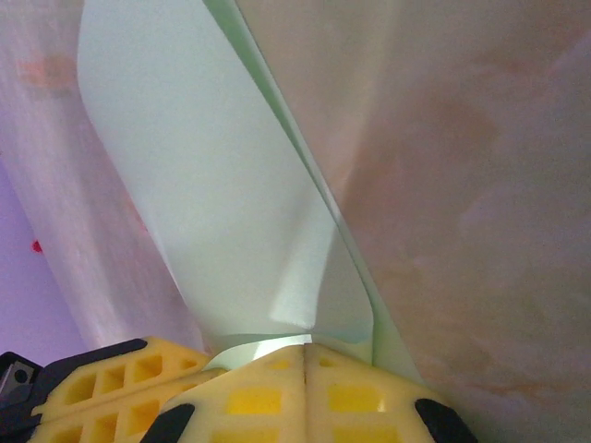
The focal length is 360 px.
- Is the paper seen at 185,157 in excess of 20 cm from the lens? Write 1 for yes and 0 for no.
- 0
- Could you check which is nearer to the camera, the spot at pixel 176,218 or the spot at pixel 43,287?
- the spot at pixel 176,218
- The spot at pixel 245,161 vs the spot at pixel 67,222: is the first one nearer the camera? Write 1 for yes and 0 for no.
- 1
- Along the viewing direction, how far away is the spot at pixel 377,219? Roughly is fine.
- 6 cm
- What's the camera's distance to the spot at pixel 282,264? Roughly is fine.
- 9 cm
